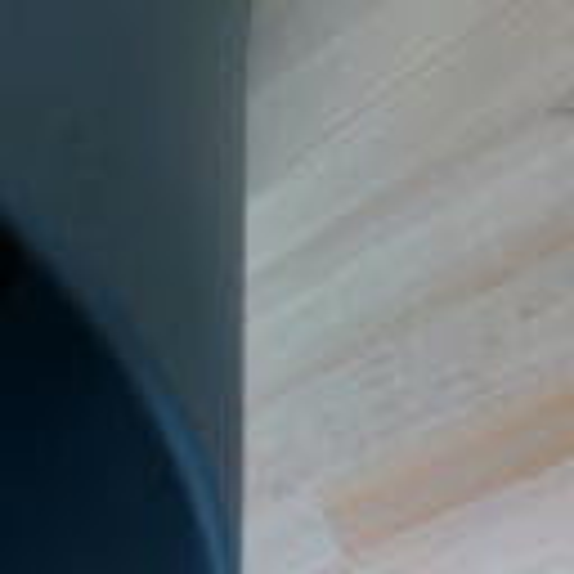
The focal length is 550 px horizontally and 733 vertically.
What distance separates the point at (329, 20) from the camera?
13.1 centimeters
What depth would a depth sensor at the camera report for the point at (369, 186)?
14.7 centimeters
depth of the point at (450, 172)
14.6 centimeters
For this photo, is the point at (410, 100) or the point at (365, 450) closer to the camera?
The point at (410, 100)
